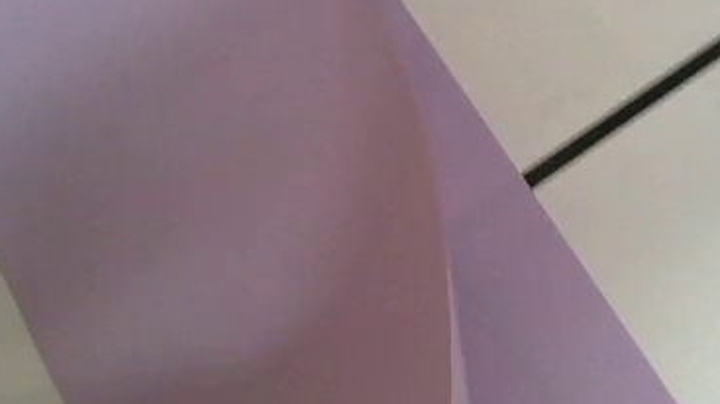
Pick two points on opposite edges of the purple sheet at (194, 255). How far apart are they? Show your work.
Actual size ≈ 9.9 cm
Endpoints: (37, 342), (469, 105)
Apparent size = √((469 - 37)² + (342 - 105)²) = 493 px
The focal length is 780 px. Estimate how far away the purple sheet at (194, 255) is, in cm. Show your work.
Distance from the camera = focal length · actual size / apparent size = 780 · 9.9 / 493 = 15.7 cm
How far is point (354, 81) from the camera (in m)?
0.163
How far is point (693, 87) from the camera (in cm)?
15.9
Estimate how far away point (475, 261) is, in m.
0.154
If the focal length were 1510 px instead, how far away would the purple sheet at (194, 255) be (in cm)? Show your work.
Distance from the camera = focal length · actual size / apparent size = 1510 · 9.9 / 493 = 30.3 cm
